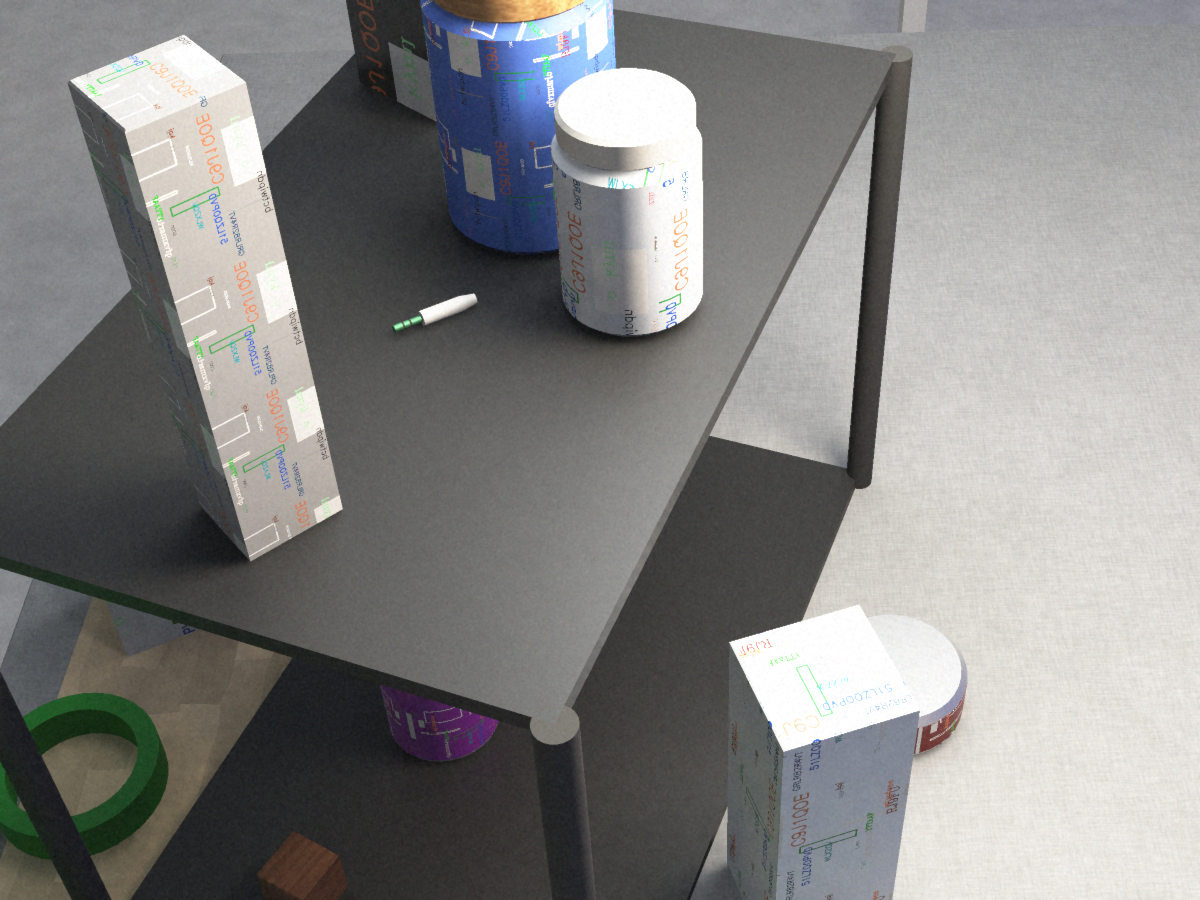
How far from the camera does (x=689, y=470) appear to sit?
2.192 ft

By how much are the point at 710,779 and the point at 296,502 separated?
388mm

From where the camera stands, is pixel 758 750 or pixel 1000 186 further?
pixel 1000 186

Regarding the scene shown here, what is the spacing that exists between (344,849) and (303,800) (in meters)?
0.043

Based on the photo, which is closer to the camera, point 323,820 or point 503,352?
point 503,352

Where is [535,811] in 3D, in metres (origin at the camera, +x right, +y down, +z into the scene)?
(-0.037, 0.205, 0.922)

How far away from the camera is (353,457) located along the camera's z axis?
67.5cm

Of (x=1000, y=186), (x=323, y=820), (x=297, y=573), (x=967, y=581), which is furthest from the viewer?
(x=1000, y=186)

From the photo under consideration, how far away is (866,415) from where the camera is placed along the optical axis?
1057 millimetres

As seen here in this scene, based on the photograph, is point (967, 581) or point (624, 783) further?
point (967, 581)

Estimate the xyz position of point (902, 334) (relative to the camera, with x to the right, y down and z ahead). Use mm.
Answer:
(227, -87, 1219)

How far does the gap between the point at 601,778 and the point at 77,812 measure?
306 mm

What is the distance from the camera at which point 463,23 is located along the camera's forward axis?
689mm

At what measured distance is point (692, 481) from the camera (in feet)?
3.627

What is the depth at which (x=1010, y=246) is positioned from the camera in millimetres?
1290

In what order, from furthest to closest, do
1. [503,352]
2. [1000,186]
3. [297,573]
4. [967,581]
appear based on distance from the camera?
[1000,186] > [967,581] > [503,352] > [297,573]

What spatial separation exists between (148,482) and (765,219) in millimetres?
313

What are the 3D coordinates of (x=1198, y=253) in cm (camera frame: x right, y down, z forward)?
(46.9, -15.4, 127.2)

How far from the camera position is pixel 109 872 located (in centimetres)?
91.6

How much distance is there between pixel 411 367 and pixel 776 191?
0.209 meters

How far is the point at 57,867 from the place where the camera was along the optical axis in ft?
2.691

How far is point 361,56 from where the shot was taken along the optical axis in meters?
0.872

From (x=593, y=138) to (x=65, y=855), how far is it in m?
0.451
